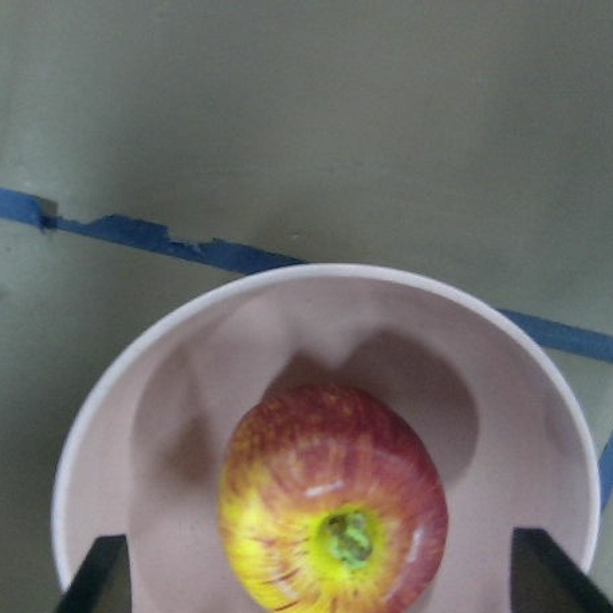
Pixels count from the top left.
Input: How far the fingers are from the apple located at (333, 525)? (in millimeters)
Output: 15 millimeters.
